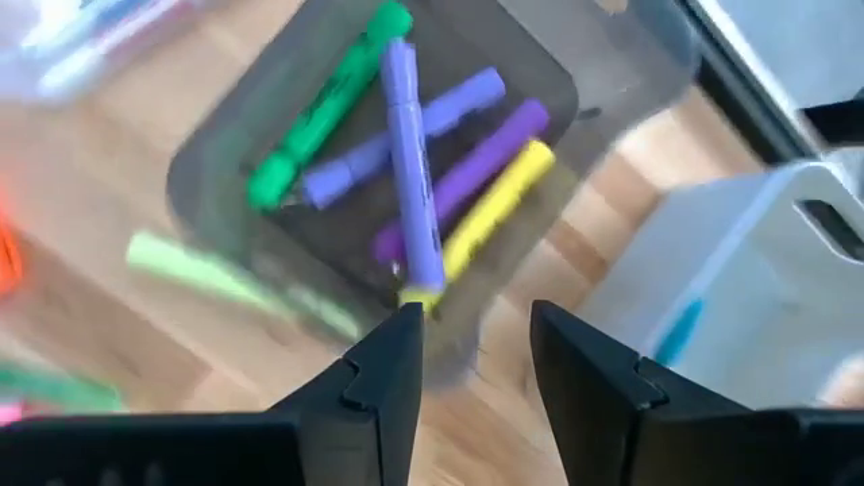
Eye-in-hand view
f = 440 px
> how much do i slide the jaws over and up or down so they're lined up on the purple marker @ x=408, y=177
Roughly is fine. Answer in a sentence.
For the TCP to aim directly at the purple marker @ x=408, y=177, the required in-plane correction is 1 in left and 0 in up.
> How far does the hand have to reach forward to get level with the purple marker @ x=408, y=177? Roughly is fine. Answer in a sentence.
Ignoring sideways offset, the purple marker @ x=408, y=177 is ahead of the fingertips along the tool axis by 4 in.
